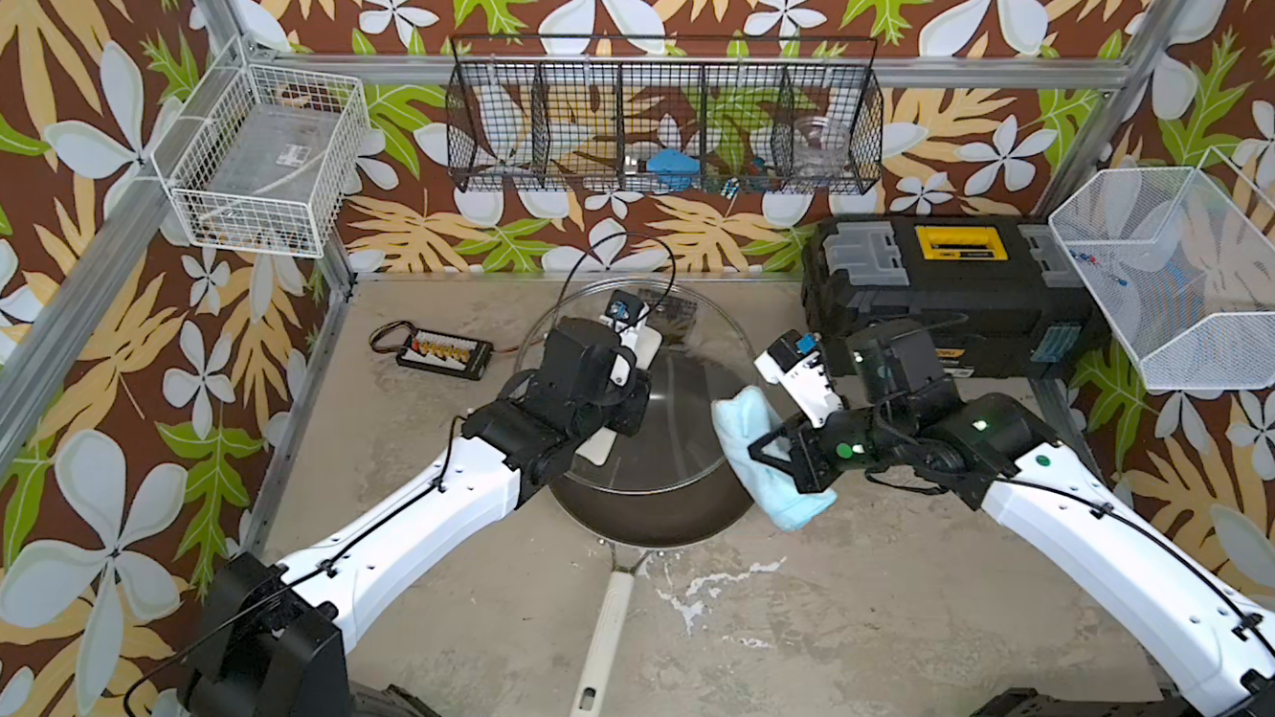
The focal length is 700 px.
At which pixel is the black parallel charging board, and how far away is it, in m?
(428, 349), 1.108 m
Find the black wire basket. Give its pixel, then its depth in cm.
(624, 113), 99.1 cm
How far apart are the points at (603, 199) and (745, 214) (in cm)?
23.8
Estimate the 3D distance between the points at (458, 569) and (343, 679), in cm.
47.5
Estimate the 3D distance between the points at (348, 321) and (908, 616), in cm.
96.2
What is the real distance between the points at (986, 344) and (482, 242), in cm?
82.5
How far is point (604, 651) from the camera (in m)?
0.73
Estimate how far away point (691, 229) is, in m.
1.20
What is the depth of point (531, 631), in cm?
87.0
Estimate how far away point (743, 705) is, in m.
0.81
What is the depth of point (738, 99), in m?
0.97
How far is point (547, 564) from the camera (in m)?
0.91
